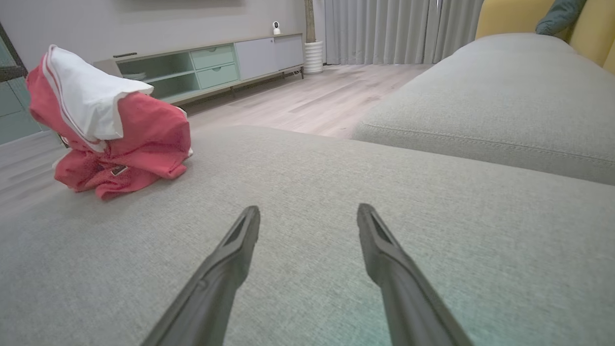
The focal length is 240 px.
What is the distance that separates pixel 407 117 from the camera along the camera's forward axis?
1.573 feet

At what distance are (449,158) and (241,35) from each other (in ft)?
9.529

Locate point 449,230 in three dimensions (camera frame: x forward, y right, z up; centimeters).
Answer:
(15.9, 9.4, -3.8)

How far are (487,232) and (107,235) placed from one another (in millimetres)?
297

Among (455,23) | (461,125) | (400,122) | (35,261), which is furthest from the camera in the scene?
(455,23)

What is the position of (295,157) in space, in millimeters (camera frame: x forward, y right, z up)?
(297, -14, 19)

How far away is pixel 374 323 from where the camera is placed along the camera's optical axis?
111 mm

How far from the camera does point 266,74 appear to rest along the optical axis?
8.681 ft

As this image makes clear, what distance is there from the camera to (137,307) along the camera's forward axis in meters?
0.136

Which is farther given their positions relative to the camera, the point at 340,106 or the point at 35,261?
the point at 340,106

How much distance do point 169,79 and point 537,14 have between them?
2821 millimetres

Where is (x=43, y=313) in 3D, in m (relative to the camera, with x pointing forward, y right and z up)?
(0.143, -0.177, -0.093)

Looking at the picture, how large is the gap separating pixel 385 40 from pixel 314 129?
8.705 ft

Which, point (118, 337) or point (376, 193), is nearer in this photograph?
point (118, 337)

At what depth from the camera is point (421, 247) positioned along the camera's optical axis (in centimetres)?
14.8

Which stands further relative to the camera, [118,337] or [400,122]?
[400,122]

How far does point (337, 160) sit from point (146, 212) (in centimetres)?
20.2

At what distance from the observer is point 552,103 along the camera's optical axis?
0.419 m

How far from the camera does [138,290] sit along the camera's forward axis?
0.147 meters

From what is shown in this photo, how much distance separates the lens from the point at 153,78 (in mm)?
1847

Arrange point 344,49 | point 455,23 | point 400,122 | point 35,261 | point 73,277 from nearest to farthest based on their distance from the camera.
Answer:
point 73,277, point 35,261, point 400,122, point 455,23, point 344,49

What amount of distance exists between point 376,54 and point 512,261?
3.931 meters

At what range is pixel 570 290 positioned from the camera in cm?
11.2
